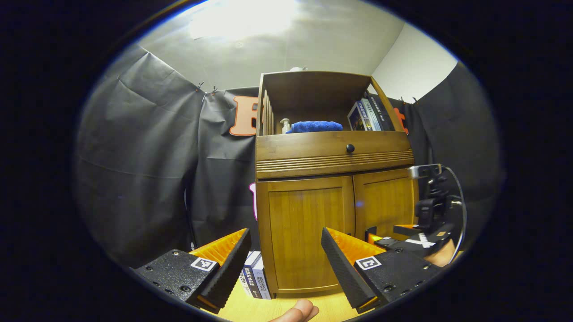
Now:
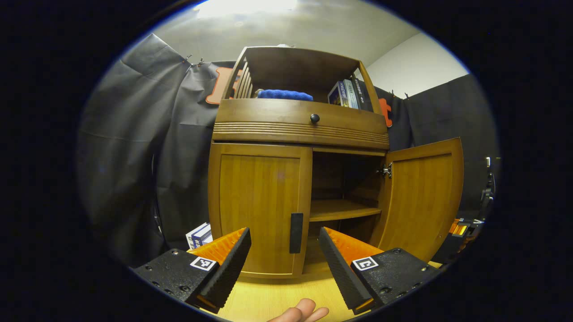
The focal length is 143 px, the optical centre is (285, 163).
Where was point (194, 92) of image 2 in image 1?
[215, 124]
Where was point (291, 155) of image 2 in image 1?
[334, 185]
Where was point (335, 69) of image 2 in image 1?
[350, 88]
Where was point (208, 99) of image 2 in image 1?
[232, 131]
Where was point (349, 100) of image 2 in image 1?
[371, 120]
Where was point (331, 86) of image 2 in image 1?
[349, 107]
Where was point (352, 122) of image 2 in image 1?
[380, 145]
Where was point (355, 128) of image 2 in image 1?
[384, 150]
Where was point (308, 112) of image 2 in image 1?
[342, 143]
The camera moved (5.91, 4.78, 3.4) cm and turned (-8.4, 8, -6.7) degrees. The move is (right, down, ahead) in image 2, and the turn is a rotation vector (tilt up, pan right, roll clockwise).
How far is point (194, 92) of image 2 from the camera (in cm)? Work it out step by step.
In image 1: (215, 124)
Lens distortion: too large to triangulate
Depth ≈ 62.1 cm
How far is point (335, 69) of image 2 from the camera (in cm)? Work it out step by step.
In image 1: (350, 88)
Lens distortion: too large to triangulate
Depth ≈ 55.1 cm
